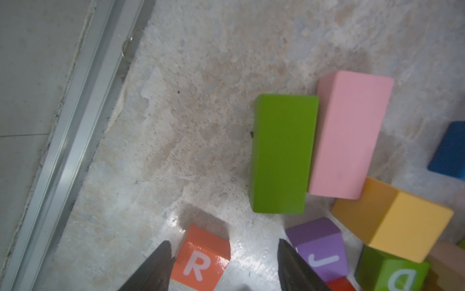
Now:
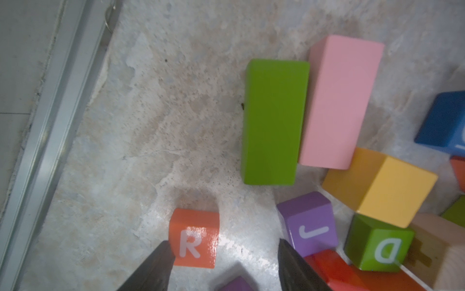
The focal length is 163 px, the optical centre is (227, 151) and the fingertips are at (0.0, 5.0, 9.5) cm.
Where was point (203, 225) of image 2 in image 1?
[212, 249]
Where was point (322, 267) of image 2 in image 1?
out of view
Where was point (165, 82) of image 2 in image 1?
[177, 112]
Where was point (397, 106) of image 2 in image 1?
[408, 134]
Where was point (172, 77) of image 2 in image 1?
[184, 107]
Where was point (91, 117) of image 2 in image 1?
[107, 144]
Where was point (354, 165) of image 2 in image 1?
[364, 195]
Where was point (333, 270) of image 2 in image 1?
out of view
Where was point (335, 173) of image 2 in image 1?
[345, 201]
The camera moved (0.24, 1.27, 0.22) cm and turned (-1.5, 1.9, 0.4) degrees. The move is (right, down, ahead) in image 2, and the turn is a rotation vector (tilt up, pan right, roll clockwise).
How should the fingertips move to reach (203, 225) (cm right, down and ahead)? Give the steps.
In image 1: (212, 249)
Lens distortion: small, but non-square pixels can throw off triangulation
Depth by eye ≈ 9.7 cm
Right of the camera ≈ -1.4 cm
Down from the camera ≈ 4.1 cm
Offset = (right, down, depth) - fingertips = (-1.4, 4.1, 9.7) - (0.0, 5.0, 9.5) = (-1.4, -0.9, 0.2) cm
Would closing now pinch that exact spot? maybe
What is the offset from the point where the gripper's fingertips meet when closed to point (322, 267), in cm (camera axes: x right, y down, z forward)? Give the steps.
In image 1: out of view, so can't triangulate
Depth by eye ≈ 9.6 cm
Right of the camera ≈ 5.7 cm
Down from the camera ≈ 6.4 cm
Offset = (right, down, depth) - fingertips = (5.7, 6.4, 9.6) - (0.0, 5.0, 9.5) = (5.7, 1.4, 0.1) cm
Would closing now pinch that exact spot? no
